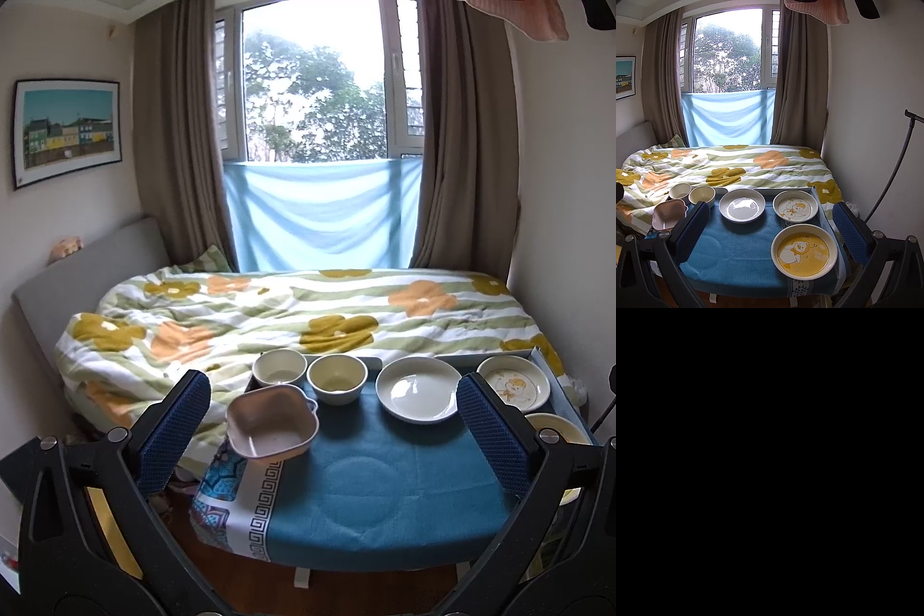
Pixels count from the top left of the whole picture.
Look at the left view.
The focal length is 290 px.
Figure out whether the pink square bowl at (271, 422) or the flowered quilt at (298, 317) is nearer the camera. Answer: The pink square bowl
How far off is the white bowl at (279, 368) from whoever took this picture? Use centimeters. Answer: 63.2 centimeters
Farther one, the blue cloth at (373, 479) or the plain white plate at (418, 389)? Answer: The plain white plate
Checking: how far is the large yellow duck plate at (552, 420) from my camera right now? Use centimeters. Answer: 36.1 centimeters
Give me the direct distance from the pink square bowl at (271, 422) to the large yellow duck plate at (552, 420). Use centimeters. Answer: 53.1 centimeters
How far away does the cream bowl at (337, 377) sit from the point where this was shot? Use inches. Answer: 23.3 inches
